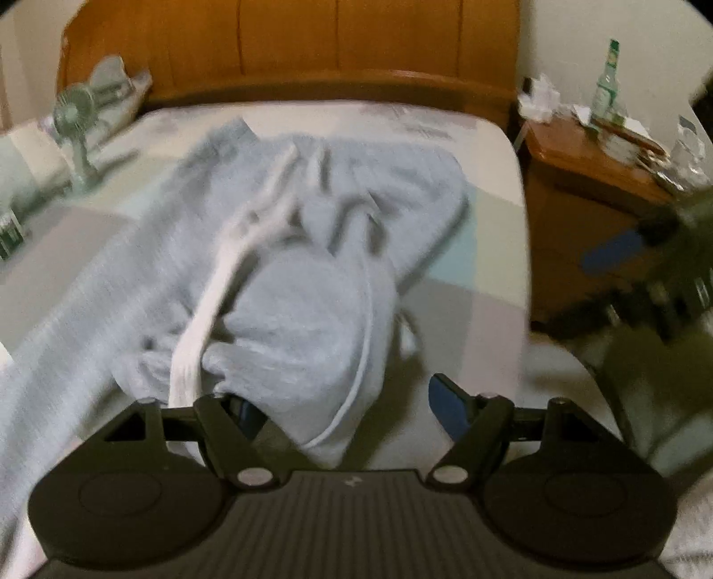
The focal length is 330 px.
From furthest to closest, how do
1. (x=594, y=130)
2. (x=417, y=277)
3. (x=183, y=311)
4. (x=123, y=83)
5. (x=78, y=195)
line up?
(x=123, y=83), (x=594, y=130), (x=78, y=195), (x=417, y=277), (x=183, y=311)

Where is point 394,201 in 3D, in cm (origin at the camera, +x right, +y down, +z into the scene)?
(3.9, -9.7, 31.5)

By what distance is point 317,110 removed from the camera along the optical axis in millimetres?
581

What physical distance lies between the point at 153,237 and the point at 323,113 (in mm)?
433

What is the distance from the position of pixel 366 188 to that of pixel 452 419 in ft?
0.926

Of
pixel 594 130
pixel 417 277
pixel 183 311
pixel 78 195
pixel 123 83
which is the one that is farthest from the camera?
pixel 123 83

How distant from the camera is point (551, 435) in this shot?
0.067m

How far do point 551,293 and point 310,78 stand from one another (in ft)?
2.253

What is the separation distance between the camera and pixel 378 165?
35.8 cm

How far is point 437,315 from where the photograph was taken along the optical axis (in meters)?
0.244

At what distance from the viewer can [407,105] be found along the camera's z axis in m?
0.591

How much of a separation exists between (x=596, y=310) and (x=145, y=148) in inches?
29.46

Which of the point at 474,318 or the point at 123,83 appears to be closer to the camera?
the point at 474,318

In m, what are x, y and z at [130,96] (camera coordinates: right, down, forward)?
(-0.654, -0.597, 0.668)

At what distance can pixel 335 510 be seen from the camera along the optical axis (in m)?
0.052

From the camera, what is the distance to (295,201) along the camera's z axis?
0.256m

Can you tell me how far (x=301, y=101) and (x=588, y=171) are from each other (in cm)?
59.5

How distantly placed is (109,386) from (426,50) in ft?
2.344

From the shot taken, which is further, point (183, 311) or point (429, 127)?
point (429, 127)

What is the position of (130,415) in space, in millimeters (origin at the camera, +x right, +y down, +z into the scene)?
(-66, 34, 77)

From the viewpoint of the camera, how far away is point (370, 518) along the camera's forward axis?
5.0 cm

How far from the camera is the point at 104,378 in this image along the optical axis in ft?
0.608

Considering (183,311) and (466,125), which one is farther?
(466,125)
